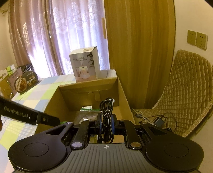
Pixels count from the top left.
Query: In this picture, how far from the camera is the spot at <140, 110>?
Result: Maybe 763 mm.
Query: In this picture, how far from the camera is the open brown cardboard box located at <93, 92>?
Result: Maybe 344 mm.
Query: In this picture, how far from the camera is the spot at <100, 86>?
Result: Maybe 332 mm.
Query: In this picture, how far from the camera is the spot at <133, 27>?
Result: Maybe 513 mm.
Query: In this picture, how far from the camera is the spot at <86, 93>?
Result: Maybe 345 mm.
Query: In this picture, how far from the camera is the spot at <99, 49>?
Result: Maybe 1365 mm.
